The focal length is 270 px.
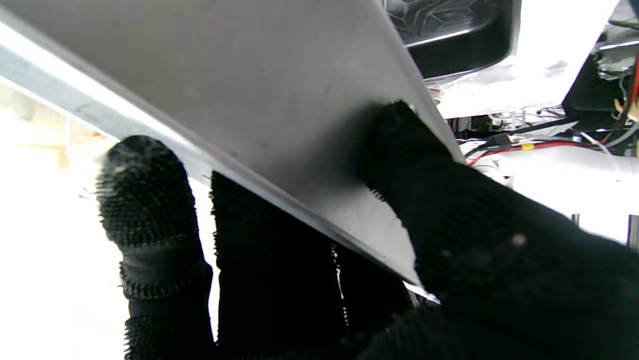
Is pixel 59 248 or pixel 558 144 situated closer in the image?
pixel 558 144

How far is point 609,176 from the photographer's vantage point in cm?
38.6

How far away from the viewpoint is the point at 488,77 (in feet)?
1.790

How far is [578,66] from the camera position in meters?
0.488

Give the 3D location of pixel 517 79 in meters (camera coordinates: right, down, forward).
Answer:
(0.422, -0.214, 0.559)

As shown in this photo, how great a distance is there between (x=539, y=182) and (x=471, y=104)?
0.382 m

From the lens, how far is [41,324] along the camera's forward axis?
54.7 centimetres

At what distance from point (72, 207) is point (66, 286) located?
0.173 m

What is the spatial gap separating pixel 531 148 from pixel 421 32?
0.257m

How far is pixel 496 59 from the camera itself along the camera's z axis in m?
0.352

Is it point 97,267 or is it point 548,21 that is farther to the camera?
point 97,267

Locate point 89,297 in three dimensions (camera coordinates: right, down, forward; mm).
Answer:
(-512, 262, 617)

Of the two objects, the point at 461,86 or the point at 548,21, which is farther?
the point at 461,86

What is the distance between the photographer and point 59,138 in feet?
1.975

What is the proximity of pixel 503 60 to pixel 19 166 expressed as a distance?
0.875m

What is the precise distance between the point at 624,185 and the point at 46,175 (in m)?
1.032

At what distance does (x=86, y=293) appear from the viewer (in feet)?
2.010

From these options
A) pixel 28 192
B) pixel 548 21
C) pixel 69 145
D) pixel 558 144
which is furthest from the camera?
pixel 69 145

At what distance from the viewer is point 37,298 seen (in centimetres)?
54.6

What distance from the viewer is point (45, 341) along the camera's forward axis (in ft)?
1.801

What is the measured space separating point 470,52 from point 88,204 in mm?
820

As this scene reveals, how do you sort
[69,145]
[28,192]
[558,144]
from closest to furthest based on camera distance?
[558,144], [28,192], [69,145]

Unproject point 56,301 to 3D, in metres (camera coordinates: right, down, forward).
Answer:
(-0.546, 0.252, 0.569)
